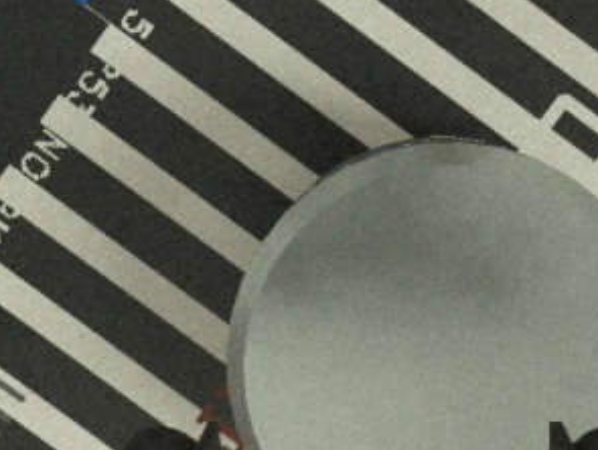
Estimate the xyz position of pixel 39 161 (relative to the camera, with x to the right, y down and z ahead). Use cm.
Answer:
(-5.8, -1.5, 19.8)

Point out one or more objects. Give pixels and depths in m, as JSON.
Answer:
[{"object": "can", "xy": [440, 353], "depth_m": 0.160}]

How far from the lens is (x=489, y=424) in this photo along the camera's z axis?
0.527 ft

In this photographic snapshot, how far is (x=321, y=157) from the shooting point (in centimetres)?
19.2

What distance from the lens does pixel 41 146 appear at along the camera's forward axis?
0.647 feet

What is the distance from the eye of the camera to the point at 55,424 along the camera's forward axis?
206 mm

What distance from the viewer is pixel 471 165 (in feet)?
0.507

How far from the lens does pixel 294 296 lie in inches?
6.33

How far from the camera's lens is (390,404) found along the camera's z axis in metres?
0.162

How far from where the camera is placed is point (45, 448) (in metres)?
0.207

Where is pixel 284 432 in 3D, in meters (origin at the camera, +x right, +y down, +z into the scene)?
(-0.002, 0.038, 0.165)
